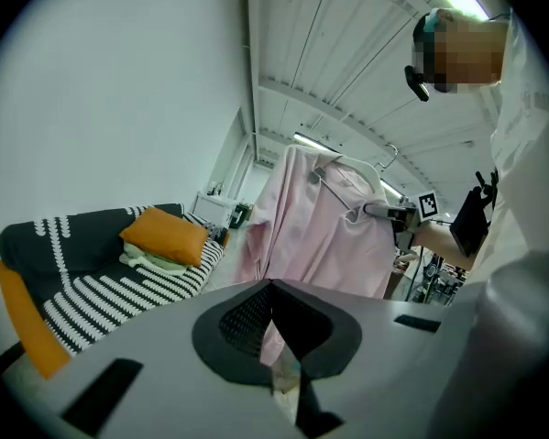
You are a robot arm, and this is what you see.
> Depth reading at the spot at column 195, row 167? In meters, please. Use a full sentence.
Relative to the camera, the spot at column 195, row 167 sits at a depth of 1.42 metres.
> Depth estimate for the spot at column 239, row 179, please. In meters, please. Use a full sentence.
Looking through the camera, the spot at column 239, row 179 is about 3.48 metres away.
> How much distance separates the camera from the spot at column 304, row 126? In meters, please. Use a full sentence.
In camera coordinates, the spot at column 304, row 126 has a depth of 2.53 metres.
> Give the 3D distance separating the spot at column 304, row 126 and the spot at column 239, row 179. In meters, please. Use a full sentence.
The actual distance between the spot at column 304, row 126 and the spot at column 239, row 179 is close to 2.04 metres.
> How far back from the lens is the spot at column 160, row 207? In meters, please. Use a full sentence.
The distance between the camera and the spot at column 160, row 207 comes out to 1.03 metres.
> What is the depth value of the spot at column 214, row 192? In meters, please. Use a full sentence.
The estimated depth of the spot at column 214, row 192 from the camera is 2.13 metres.
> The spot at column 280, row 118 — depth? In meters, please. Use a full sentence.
The estimated depth of the spot at column 280, row 118 from the camera is 2.53 metres.
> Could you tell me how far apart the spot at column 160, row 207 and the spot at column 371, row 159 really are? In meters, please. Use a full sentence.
Going straight from the spot at column 160, row 207 to the spot at column 371, row 159 covers 3.90 metres.
